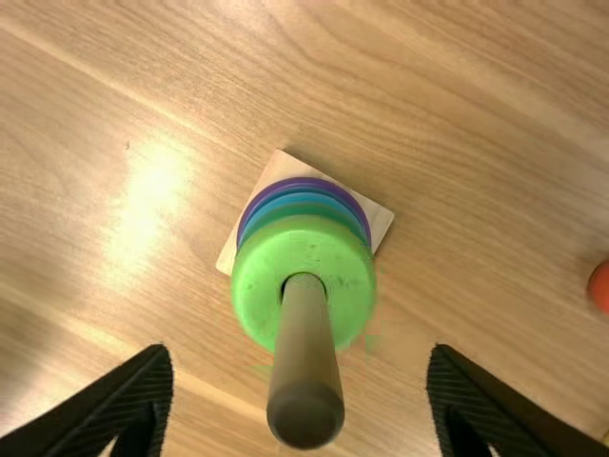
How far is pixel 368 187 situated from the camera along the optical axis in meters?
0.240

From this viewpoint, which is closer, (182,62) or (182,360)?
(182,62)

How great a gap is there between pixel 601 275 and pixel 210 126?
0.273m

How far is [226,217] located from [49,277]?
133mm

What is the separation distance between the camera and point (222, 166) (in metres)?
0.240

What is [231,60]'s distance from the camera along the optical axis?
8.98 inches

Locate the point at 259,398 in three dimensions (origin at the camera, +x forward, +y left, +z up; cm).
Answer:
(26.8, 2.8, -12.2)

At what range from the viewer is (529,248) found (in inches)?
9.67

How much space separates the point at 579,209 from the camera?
0.241 m

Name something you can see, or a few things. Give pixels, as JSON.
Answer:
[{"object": "light green ring", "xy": [254, 296]}]

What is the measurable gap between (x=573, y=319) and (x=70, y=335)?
1.162 feet

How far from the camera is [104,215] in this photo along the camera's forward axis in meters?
0.247

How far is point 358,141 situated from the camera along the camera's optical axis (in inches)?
9.27

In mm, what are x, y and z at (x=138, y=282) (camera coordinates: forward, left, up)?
(254, 110, -36)

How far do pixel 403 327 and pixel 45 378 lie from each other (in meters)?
0.263

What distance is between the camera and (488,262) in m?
0.248

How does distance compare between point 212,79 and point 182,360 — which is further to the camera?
point 182,360
